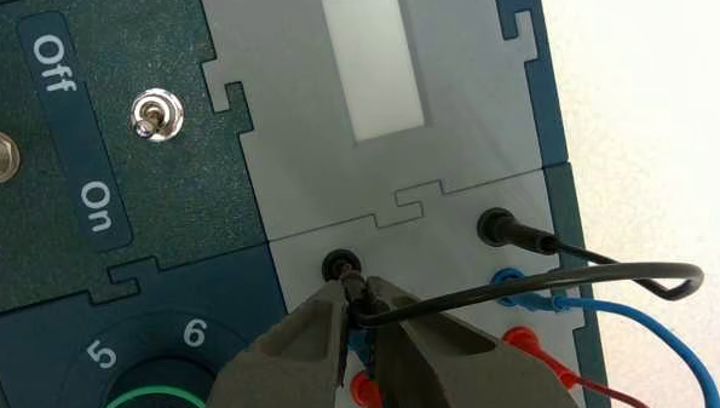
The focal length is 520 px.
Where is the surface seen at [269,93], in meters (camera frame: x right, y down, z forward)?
(-0.030, -0.036, 0.166)

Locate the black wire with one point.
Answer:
(593,275)

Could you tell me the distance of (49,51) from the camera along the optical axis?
15.3cm

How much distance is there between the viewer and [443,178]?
17.9 centimetres

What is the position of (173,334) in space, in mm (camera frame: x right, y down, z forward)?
(-64, 45, 170)

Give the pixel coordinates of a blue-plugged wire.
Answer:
(702, 381)

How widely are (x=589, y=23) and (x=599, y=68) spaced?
0.023 metres

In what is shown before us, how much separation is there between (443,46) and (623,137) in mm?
155

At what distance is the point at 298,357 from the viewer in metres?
0.087

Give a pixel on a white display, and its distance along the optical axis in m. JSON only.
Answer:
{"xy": [375, 59], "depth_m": 0.170}

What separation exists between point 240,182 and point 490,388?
0.371 feet

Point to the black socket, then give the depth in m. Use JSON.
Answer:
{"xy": [502, 229], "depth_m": 0.177}

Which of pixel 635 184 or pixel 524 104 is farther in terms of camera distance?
pixel 635 184

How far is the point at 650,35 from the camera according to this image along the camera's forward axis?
10.79 inches

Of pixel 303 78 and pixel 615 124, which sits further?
pixel 615 124

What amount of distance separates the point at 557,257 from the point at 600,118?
12.2 cm

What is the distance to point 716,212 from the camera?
0.973 feet

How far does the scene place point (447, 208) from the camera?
0.180m

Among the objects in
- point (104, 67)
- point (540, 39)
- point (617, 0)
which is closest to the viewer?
point (104, 67)

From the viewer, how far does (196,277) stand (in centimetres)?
16.9

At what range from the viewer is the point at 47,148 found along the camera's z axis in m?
0.157
